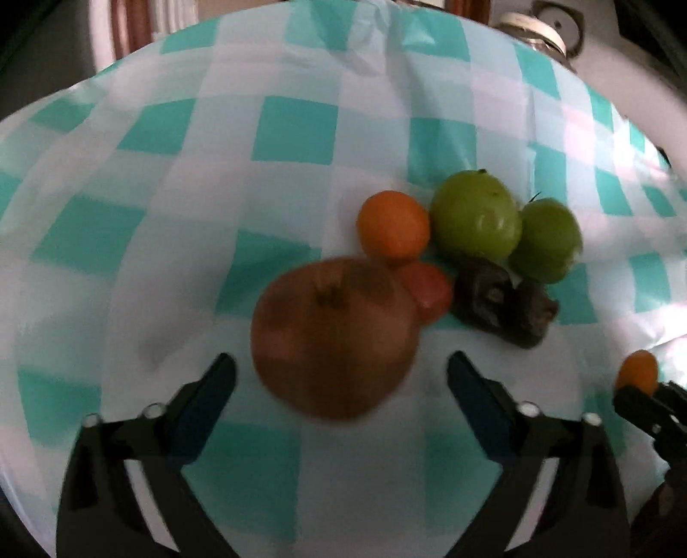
Q: What's the depth of the point at (478, 256) in this frame?
A: 0.133 metres.
Q: Roughly how far is the tomato near (430, 288) from the point at (133, 194) in the actual scene?
A: 0.177 metres.
Q: Estimate the distance that separates the point at (456, 144) and the brown fruit near (333, 339).
A: 0.171 metres.
Q: Checking: how far is the point at (338, 405) from my camera right now?
A: 0.079 metres.
